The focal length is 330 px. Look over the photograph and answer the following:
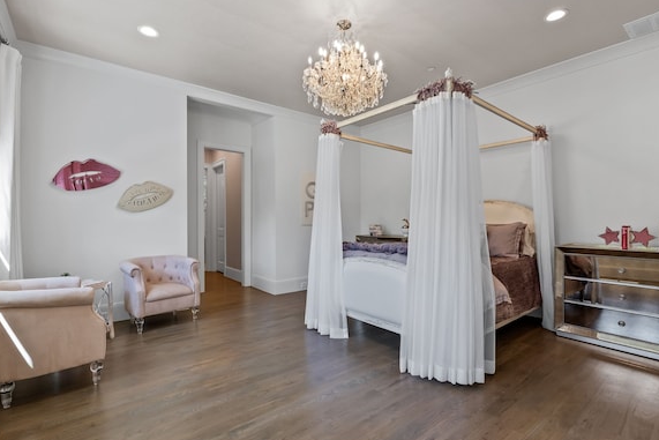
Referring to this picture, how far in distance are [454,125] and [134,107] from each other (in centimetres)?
394

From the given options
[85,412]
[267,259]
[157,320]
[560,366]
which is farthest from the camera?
[267,259]

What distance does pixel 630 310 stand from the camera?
3009 millimetres

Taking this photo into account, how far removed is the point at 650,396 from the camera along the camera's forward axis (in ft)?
7.26

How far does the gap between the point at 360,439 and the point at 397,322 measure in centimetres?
133

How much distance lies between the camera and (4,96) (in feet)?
10.4

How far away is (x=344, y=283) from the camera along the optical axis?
3586 mm

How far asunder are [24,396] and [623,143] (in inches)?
232

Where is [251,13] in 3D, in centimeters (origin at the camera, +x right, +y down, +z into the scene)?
(-70, -186, 299)

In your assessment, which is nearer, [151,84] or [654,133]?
[654,133]

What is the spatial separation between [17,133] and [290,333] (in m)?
3.38

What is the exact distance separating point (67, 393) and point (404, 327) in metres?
2.59

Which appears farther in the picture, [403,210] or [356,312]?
[403,210]

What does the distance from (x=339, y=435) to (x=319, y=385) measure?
0.61 m

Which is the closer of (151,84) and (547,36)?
(547,36)

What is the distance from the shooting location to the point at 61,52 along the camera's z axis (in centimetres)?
383

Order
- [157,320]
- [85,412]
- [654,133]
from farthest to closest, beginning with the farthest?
[157,320] → [654,133] → [85,412]

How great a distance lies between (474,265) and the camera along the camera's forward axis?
2457mm

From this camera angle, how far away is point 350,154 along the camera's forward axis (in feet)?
22.0

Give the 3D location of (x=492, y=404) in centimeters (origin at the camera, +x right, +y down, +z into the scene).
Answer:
(111, 126, 218)

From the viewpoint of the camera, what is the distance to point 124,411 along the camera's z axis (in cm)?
219

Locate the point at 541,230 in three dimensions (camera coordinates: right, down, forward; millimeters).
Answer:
(2438, 121, 3666)

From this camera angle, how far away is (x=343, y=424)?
2.00m
